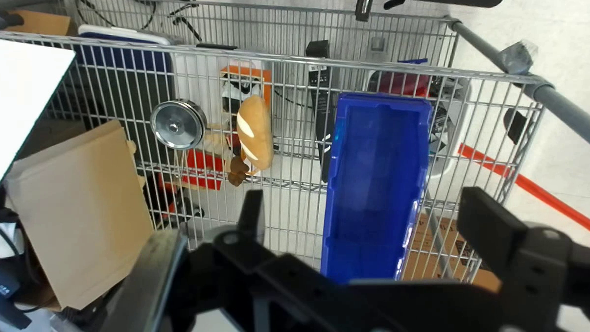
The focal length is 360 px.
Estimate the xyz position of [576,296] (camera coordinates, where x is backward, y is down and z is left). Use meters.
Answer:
(-0.115, 0.042, -0.090)

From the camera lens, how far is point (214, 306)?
116mm

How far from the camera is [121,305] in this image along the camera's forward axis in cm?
8.8

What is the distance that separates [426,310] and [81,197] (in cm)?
73.3

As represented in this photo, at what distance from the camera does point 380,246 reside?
2.244 feet

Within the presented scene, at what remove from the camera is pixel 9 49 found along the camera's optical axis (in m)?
0.659

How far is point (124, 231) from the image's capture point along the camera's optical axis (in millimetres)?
783

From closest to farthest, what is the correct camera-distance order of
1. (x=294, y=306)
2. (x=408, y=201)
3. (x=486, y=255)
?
(x=294, y=306), (x=486, y=255), (x=408, y=201)

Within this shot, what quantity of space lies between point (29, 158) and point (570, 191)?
1.701 metres

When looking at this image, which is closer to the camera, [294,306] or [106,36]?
[294,306]

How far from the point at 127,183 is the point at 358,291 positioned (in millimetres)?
762

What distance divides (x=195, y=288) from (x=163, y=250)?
15 millimetres

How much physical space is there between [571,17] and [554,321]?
1400 mm

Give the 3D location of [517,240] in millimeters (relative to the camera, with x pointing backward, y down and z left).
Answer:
(-123, 26, -77)

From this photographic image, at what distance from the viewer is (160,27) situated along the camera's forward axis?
130.6 centimetres

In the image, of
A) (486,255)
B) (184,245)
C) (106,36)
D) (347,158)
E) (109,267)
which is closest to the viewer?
(184,245)

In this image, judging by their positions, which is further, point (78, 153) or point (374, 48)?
point (374, 48)

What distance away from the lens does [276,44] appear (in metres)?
1.243

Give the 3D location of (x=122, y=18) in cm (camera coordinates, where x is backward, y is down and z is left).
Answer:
(-131.4, -53.7, 62.5)

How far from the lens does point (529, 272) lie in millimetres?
91

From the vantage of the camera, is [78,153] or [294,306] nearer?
[294,306]

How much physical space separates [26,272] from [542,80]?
941 mm

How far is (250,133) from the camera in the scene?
60.7 cm
